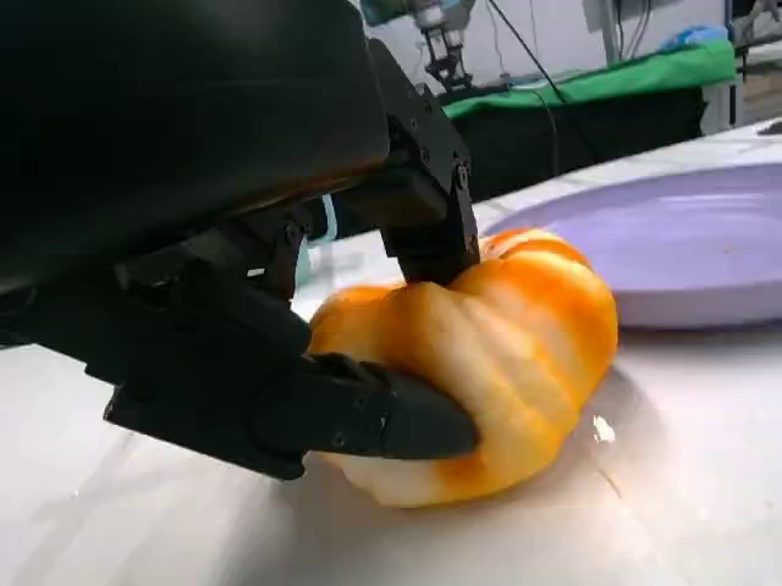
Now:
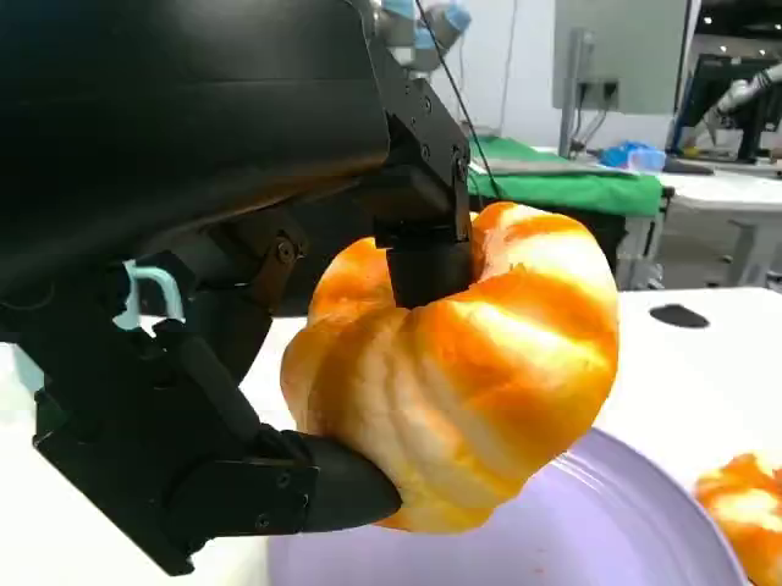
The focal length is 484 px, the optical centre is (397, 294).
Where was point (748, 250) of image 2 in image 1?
out of view
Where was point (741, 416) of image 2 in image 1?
out of view
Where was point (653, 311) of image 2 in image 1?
[761, 134]
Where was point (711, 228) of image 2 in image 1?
out of view
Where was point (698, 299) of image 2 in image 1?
out of view
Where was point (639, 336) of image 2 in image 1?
[754, 148]
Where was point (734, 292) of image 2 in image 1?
out of view
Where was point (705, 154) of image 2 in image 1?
[770, 36]
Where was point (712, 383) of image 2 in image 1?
out of view
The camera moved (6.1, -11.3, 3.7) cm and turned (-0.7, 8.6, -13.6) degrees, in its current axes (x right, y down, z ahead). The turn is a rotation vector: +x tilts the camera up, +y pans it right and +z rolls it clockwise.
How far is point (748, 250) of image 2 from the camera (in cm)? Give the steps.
In image 1: out of view, so can't triangulate
Depth by eye ≈ 107.7 cm
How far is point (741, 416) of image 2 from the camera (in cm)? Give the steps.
In image 1: out of view, so can't triangulate
Depth by eye ≈ 34.5 cm
